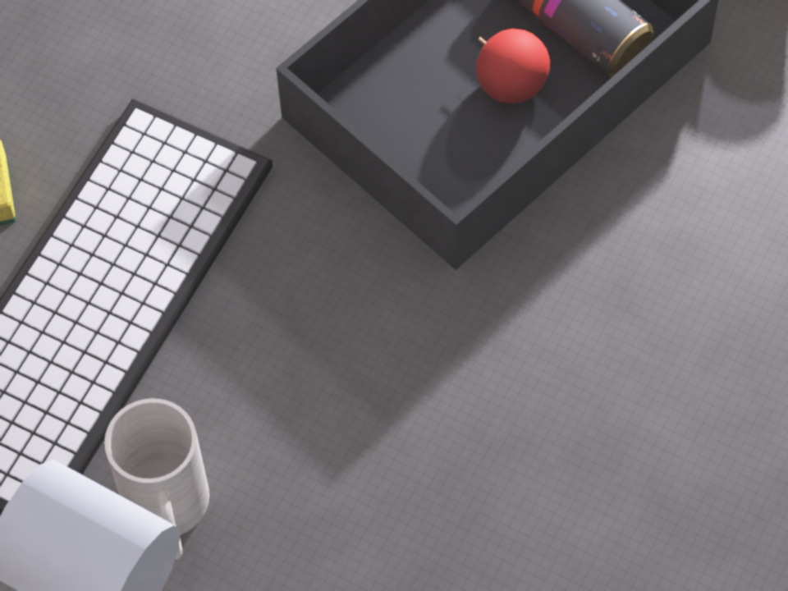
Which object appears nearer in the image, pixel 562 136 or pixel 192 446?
pixel 192 446

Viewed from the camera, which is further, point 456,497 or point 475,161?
point 475,161

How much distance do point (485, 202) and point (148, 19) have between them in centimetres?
35.8

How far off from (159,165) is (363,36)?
0.648 feet

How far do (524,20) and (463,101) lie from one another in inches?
3.67

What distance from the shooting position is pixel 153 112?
1930mm

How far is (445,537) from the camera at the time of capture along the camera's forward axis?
177.3cm

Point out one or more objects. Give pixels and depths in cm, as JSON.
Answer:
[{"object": "keyboard", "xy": [112, 283], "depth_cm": 185.6}]

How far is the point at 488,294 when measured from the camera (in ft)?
6.119

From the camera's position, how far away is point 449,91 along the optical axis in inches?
76.65

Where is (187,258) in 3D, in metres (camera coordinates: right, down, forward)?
(-0.162, -0.029, 1.864)

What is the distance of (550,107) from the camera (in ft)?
6.358

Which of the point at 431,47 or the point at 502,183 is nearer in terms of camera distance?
the point at 502,183

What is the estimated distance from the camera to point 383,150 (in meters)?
1.922

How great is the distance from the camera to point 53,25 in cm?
198.6

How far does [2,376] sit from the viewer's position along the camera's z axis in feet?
5.974

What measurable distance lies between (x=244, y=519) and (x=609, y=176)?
16.12 inches

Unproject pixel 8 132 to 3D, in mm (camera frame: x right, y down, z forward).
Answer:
(-314, -133, 1940)
